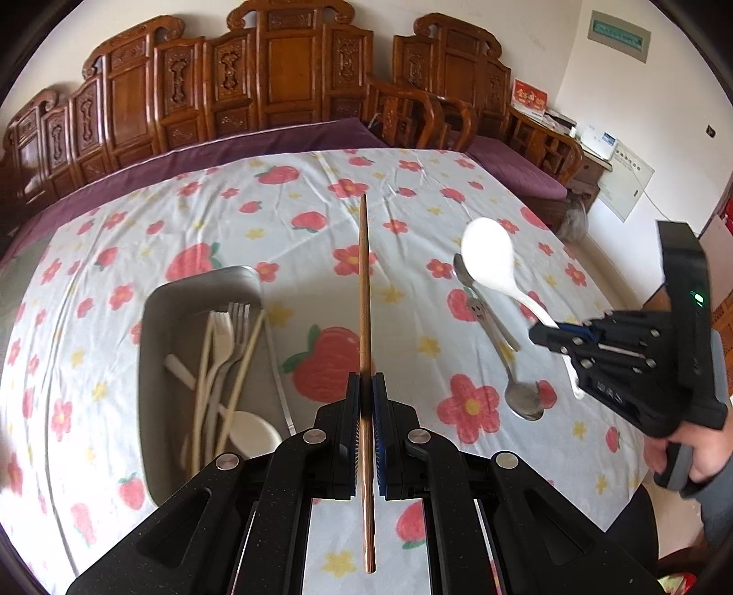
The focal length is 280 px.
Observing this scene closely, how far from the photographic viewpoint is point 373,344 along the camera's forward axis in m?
0.274

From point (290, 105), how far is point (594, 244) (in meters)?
1.868

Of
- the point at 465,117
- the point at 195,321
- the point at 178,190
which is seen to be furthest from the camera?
the point at 465,117

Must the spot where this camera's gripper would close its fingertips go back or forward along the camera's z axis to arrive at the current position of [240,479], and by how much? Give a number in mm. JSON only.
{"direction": "back", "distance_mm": 69}

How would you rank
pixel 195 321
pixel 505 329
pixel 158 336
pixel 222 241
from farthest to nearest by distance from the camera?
pixel 222 241 → pixel 505 329 → pixel 195 321 → pixel 158 336

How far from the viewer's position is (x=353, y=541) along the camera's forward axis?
0.165 m

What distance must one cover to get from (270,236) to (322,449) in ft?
1.080

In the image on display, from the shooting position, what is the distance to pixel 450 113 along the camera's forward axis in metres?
0.744

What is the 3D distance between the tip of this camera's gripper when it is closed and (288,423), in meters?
0.123

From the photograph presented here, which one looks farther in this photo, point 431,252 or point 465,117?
point 465,117

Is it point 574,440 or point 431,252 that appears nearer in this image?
point 574,440

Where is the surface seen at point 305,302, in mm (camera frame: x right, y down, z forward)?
(-64, -9, 295)

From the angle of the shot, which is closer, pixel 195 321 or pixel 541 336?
pixel 541 336

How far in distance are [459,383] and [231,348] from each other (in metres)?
0.220

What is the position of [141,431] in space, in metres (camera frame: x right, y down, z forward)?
(-0.165, 0.088, 0.144)

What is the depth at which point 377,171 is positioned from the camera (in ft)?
1.635

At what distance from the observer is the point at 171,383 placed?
8.48 inches

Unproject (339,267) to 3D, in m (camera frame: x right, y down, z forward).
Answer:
(-0.032, -0.053, 0.331)

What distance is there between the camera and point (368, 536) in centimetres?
9.9

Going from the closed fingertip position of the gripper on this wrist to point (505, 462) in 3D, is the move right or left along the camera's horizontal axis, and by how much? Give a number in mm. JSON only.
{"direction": "right", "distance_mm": 39}

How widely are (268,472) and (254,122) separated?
1.230m

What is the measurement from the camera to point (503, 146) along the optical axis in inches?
43.82

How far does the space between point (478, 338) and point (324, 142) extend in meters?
0.847

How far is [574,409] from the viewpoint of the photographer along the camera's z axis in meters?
0.248

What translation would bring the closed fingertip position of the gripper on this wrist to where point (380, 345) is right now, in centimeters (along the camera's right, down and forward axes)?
(1.5, -0.2, 14.4)

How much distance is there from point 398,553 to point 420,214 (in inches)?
17.12

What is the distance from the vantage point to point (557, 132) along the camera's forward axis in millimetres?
909
